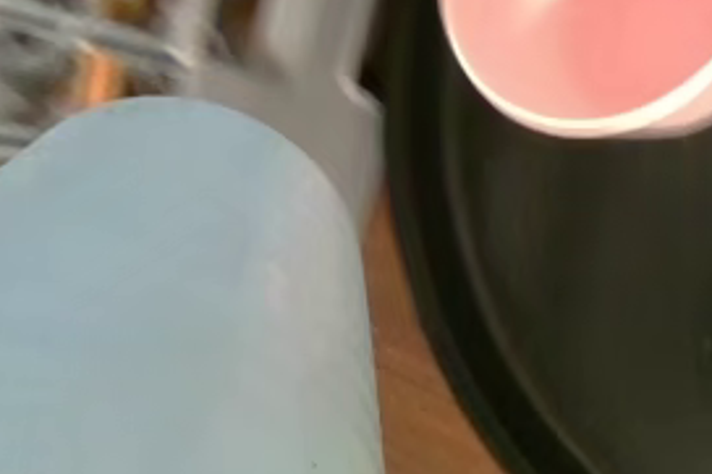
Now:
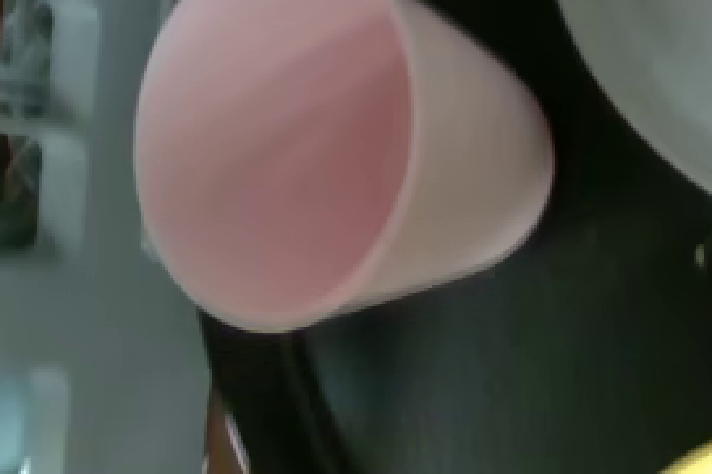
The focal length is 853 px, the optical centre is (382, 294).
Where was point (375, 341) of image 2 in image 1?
[552, 194]
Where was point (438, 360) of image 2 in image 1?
[617, 213]
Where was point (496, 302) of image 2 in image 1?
[686, 163]
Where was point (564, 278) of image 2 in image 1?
out of view
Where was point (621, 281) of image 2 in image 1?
out of view
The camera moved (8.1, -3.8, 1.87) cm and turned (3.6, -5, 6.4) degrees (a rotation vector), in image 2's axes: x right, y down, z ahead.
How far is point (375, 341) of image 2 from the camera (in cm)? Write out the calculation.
Match in image 1: (552, 194)
Lens distortion: small
Corrected for the turn = (552, 194) rotated by (-3.6, 5, -6.4) degrees = (620, 224)
Shift in x = 620 − 375 = 245 px
Pixels from centre = 620 − 382 = 238 px
Depth = (focal length × move right − pixels from centre × move ahead) ÷ shift = (853 × 8.1 − 238 × 1.87) ÷ 245 = (6909.3 − 445.06) ÷ 245 = 6464.24 ÷ 245 = 26.4 cm
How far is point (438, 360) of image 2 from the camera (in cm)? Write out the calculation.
Match in image 1: (617, 213)
Lens distortion: small
Corrected for the turn = (617, 213) rotated by (-3.6, 5, -6.4) degrees = (690, 235)
Shift in x = 690 − 438 = 252 px
Pixels from centre = 690 − 382 = 308 px
Depth = (focal length × move right − pixels from centre × move ahead) ÷ shift = (853 × 8.1 − 308 × 1.87) ÷ 252 = (6909.3 − 575.96) ÷ 252 = 6333.34 ÷ 252 = 25.1 cm
